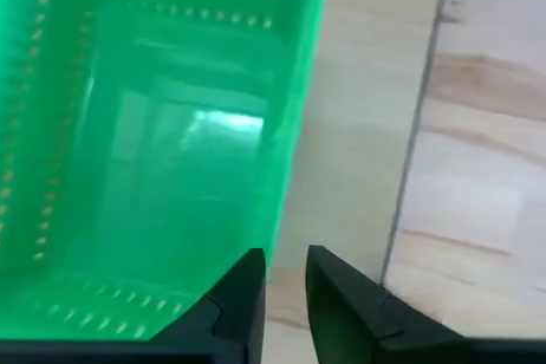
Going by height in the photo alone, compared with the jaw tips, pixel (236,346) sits lower.
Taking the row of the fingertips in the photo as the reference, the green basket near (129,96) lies above it.
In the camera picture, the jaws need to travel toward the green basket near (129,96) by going up.
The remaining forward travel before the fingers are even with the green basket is 12.7 centimeters.
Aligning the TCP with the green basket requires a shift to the left.
